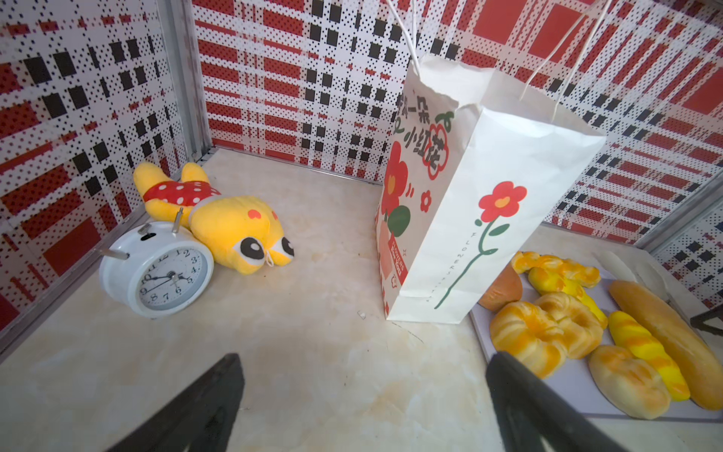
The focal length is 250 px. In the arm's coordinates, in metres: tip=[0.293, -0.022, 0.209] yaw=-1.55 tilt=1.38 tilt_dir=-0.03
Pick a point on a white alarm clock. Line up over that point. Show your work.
White alarm clock: pixel (156, 269)
Where the gripper would land: below the image
Gap right in the image ≈ -0.178 m
Gap up in the image ≈ 0.131 m
Image right, in the arm's axes = (cos(yaw), sin(yaw)) = (cos(-1.55), sin(-1.55)) = (0.021, -1.000)
Image up, in the arm's axes = (-sin(yaw), cos(yaw)) = (1.000, 0.021)
Move = gap right * image right + gap up * image up = -0.178 * (0.021, -1.000) + 0.131 * (1.000, 0.021) = (0.127, 0.181) m
Target = tip + move = (0.293, -0.022) + (0.127, 0.181) = (0.420, 0.159) m
Length of the move = sqrt(0.127^2 + 0.181^2) = 0.221 m
Lined up already (within 0.02 m)? 0.221 >= 0.02, so no
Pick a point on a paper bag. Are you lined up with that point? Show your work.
Paper bag: pixel (505, 176)
Where the gripper would land: below the image
Gap right in the image ≈ 0.115 m
Gap up in the image ≈ 0.143 m
Image right, in the arm's axes = (cos(yaw), sin(yaw)) = (cos(-1.55), sin(-1.55)) = (0.021, -1.000)
Image up, in the arm's axes = (-sin(yaw), cos(yaw)) = (1.000, 0.021)
Move = gap right * image right + gap up * image up = 0.115 * (0.021, -1.000) + 0.143 * (1.000, 0.021) = (0.145, -0.112) m
Target = tip + move = (0.293, -0.022) + (0.145, -0.112) = (0.438, -0.134) m
Length of the move = sqrt(0.145^2 + (-0.112)^2) = 0.183 m
Lined up (within 0.02 m)? 0.183 >= 0.02, so no
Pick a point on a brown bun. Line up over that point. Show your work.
Brown bun: pixel (505, 291)
Where the gripper would land: below the image
Gap right in the image ≈ 0.251 m
Gap up in the image ≈ 0.193 m
Image right, in the arm's axes = (cos(yaw), sin(yaw)) = (cos(-1.55), sin(-1.55)) = (0.021, -1.000)
Image up, in the arm's axes = (-sin(yaw), cos(yaw)) = (1.000, 0.021)
Move = gap right * image right + gap up * image up = 0.251 * (0.021, -1.000) + 0.193 * (1.000, 0.021) = (0.198, -0.247) m
Target = tip + move = (0.293, -0.022) + (0.198, -0.247) = (0.491, -0.269) m
Length of the move = sqrt(0.198^2 + (-0.247)^2) = 0.317 m
Lined up already (within 0.02 m)? 0.317 >= 0.02, so no
